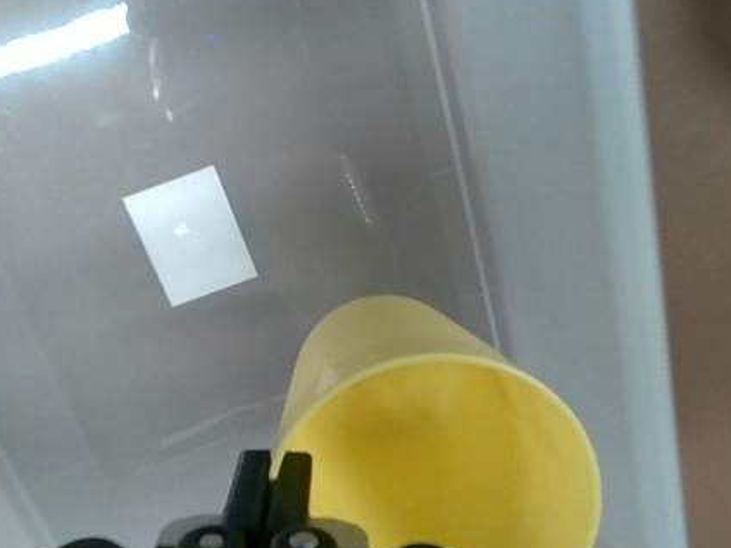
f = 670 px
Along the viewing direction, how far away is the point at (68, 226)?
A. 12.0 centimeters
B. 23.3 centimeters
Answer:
B
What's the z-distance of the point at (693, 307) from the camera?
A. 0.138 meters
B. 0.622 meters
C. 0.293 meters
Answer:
C
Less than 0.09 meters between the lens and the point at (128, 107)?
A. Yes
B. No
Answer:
B
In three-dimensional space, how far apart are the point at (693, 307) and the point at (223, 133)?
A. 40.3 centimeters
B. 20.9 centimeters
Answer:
B
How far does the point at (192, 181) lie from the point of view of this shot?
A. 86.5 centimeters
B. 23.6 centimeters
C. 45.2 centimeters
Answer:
B
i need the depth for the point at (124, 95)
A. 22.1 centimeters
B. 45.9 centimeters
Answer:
A
